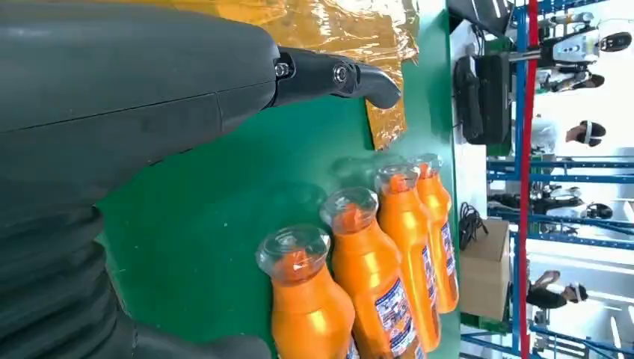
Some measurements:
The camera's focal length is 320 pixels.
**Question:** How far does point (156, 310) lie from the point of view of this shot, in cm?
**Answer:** 20.7 cm.

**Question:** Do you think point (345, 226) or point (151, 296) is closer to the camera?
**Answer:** Point (151, 296).

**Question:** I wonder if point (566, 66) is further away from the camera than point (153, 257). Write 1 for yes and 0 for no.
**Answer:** 1

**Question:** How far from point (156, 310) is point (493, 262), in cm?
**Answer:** 84.7 cm.

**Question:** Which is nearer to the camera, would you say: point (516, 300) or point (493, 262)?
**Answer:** Point (493, 262).

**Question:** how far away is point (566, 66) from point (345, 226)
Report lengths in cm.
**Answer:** 356.0 cm.

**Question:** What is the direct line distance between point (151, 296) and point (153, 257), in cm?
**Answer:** 2.5 cm.

